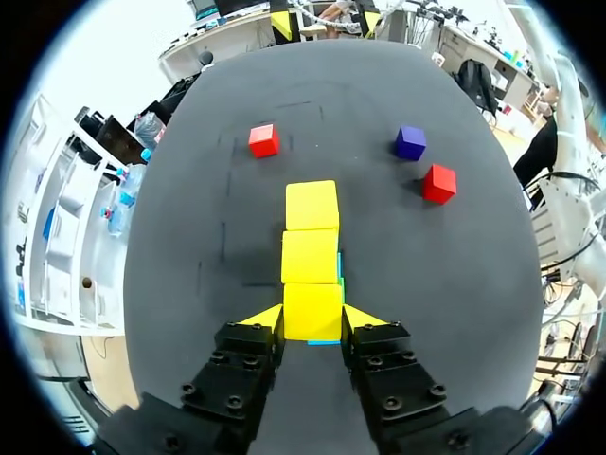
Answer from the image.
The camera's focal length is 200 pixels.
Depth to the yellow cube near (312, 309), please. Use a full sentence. The yellow cube near (312, 309) is at a depth of 103 mm.
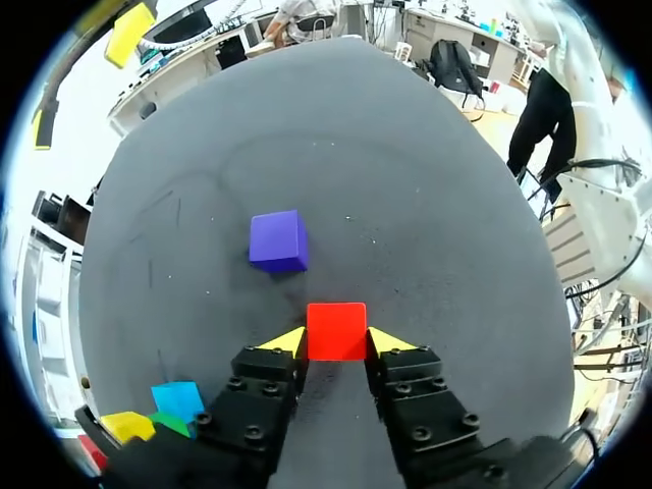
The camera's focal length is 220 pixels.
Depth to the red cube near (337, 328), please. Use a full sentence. The red cube near (337, 328) is at a depth of 104 mm.
